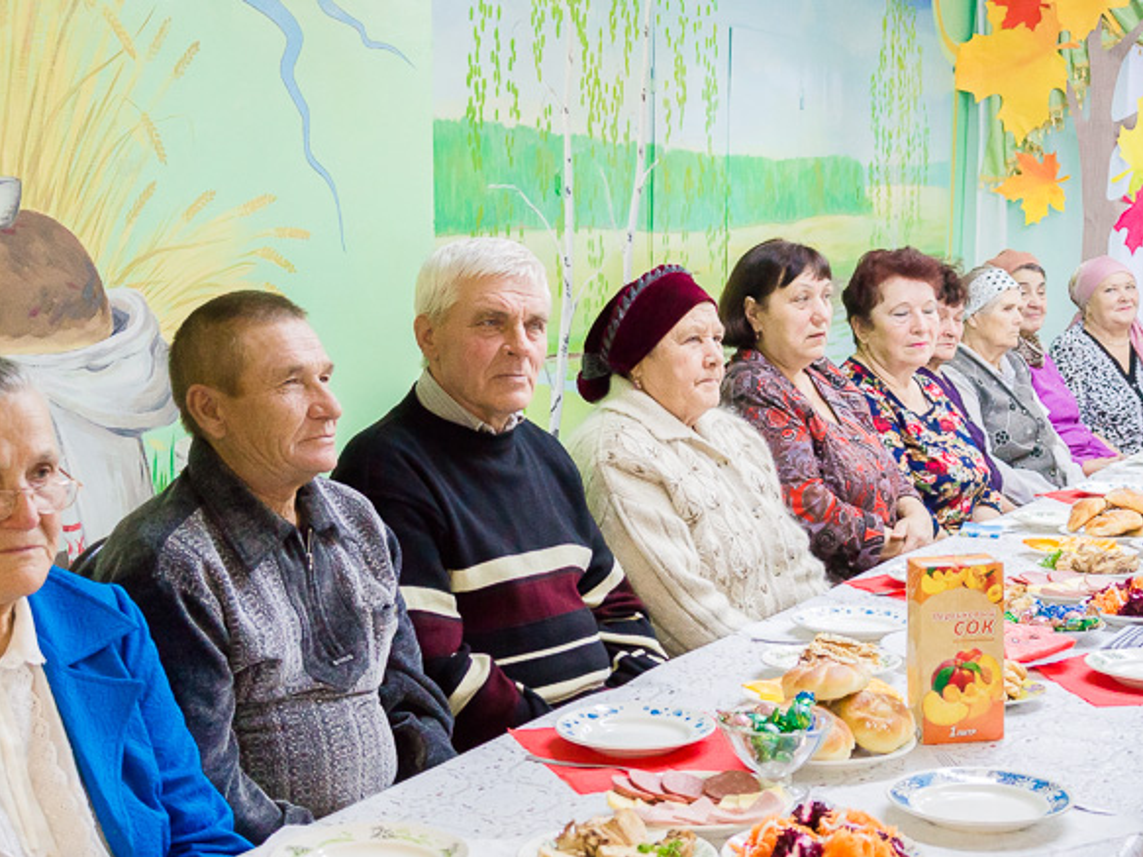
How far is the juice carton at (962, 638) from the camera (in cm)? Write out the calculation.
Edge pixels: (954, 555), (957, 743)
Physical size: about 23.7 cm
Apparent size = sqrt((957 - 954)^2 + (743 - 555)^2) = 188 px
Focal length: about 1430 px
Depth = focal length * physical size / apparent size = 1430 * 23.7 / 188 = 180.3 cm
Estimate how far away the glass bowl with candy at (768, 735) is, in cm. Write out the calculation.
Edge pixels: (719, 711), (788, 782)
Physical size: about 11.0 cm
Apparent size = sqrt((788 - 719)^2 + (782 - 711)^2) = 99 px
Depth = focal length * physical size / apparent size = 1430 * 11.0 / 99 = 158.9 cm
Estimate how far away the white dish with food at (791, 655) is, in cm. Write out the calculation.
Edge pixels: (760, 657), (903, 662)
Physical size: about 22.5 cm
Apparent size = sqrt((903 - 760)^2 + (662 - 657)^2) = 143 px
Depth = focal length * physical size / apparent size = 1430 * 22.5 / 143 = 225.0 cm
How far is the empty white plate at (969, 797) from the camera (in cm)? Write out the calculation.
Edge pixels: (889, 795), (1071, 805)
Physical size: about 20.1 cm
Apparent size = sqrt((1071 - 889)^2 + (805 - 795)^2) = 182 px
Depth = focal length * physical size / apparent size = 1430 * 20.1 / 182 = 157.9 cm
